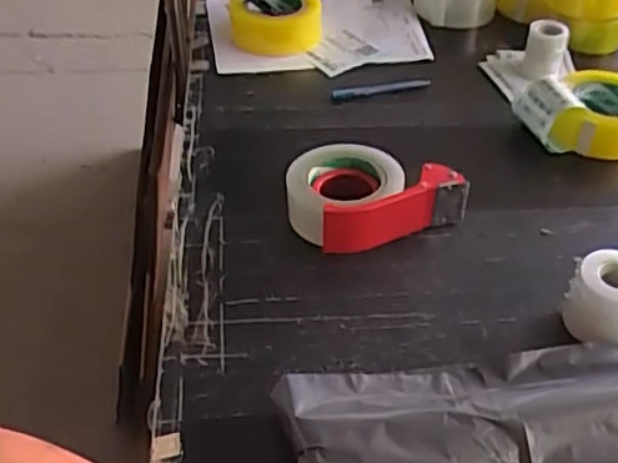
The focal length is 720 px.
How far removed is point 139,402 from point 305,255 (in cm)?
68.1

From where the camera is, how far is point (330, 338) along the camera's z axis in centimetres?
64.6

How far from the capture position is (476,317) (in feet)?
2.153

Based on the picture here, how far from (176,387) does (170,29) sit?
2.538 feet

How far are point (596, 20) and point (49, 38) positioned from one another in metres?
2.109

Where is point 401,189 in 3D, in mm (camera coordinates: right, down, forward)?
(93, -41, 724)

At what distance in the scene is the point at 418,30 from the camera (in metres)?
1.071

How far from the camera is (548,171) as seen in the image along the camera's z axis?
2.798 feet

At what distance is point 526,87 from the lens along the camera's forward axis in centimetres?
89.6

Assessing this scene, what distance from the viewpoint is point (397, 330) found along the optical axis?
651 mm

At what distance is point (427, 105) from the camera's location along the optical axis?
92.4 cm

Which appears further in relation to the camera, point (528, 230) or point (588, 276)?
point (528, 230)

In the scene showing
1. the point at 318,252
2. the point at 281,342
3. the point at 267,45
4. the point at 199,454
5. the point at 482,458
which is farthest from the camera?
the point at 267,45

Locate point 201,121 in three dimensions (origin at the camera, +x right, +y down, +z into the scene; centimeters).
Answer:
(-12.4, -12.7, 88.5)

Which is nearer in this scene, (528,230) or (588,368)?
(588,368)

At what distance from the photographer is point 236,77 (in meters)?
0.969

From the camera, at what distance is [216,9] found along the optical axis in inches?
42.23

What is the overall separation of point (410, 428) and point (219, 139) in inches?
19.15

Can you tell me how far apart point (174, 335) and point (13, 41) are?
228.3 cm

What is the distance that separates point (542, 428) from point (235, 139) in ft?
1.703

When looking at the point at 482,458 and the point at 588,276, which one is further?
the point at 588,276

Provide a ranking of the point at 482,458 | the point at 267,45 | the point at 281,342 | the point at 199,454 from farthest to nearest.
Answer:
the point at 267,45, the point at 281,342, the point at 199,454, the point at 482,458

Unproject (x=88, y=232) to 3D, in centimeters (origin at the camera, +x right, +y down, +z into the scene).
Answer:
(-57.2, 0.9, 196.2)
